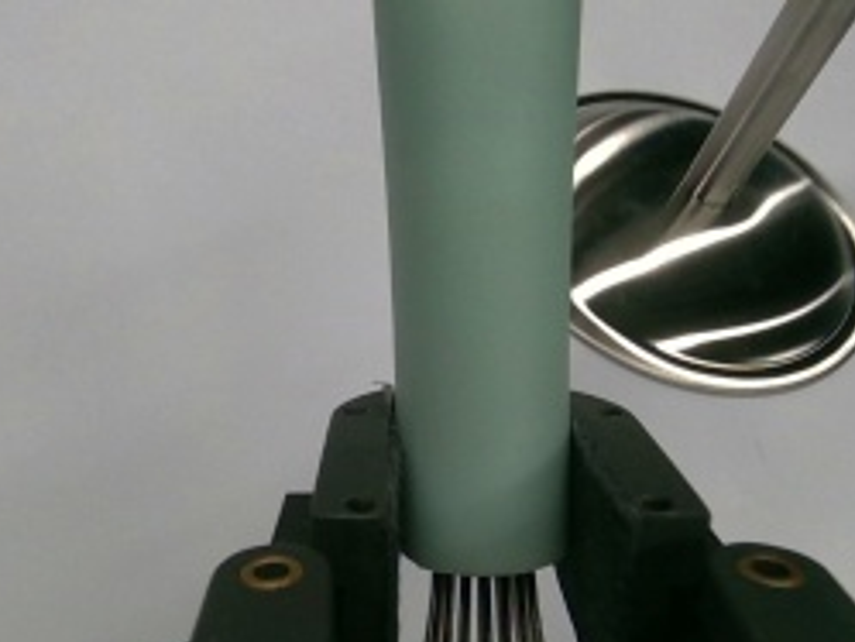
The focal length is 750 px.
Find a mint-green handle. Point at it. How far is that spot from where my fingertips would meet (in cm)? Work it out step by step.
Where the fingertips would meet: at (462, 462), depth ≈ 11.4 cm
Mint-green handle: at (475, 56), depth ≈ 7.7 cm
Ahead = object depth - fingertip depth = 7.7 - 11.4 = -3.7 cm
Right of the fingertips ≈ -0.2 cm
Down from the fingertips ≈ -4.4 cm
Straight-line distance = √(ahead² + right² + down²) = √((-3.7)² + (-0.2)² + (-4.4)²) = 5.8 cm
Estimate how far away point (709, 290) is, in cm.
25.9
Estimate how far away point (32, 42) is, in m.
0.283
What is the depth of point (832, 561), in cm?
22.0
